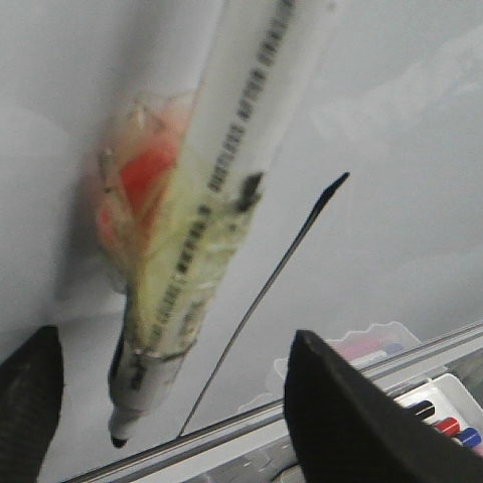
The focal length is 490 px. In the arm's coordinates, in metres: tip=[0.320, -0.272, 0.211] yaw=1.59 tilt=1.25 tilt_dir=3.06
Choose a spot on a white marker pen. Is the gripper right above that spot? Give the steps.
White marker pen: at (200, 231)
Going straight down, the gripper lands at: (175, 362)
Offset right in the picture ~ -0.010 m (as if seen from straight overhead; perspective puts the point's pixel right of the landing spot)
Offset up in the picture ~ -0.003 m
Picture right, in the arm's axes = (cos(yaw), sin(yaw)) = (cos(1.59), sin(1.59)) = (-0.019, 1.000)
Picture up, in the arm's axes = (-sin(yaw), cos(yaw)) = (-1.000, -0.019)
Move = offset right * picture right + offset up * picture up = -0.010 * (-0.019, 1.000) + (-0.003) * (-1.000, -0.019) = (0.003, -0.010) m
Target = tip + move = (0.320, -0.272) + (0.003, -0.010) = (0.323, -0.282) m
Distance to move = sqrt(0.003**2 + (-0.010)**2) = 0.010 m
Lined up (within 0.02 m)? 0.010 < 0.02, so yes
